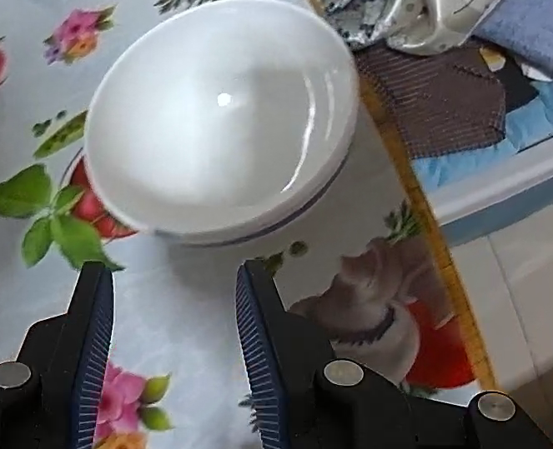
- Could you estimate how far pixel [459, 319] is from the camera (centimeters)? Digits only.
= 19.0
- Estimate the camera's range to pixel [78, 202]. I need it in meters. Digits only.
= 0.260
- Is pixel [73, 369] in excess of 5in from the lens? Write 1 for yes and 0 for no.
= 0
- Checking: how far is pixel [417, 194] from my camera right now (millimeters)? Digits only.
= 214
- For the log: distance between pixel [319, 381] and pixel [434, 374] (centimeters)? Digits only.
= 12.1
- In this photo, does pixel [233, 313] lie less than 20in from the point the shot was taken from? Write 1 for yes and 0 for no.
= 1
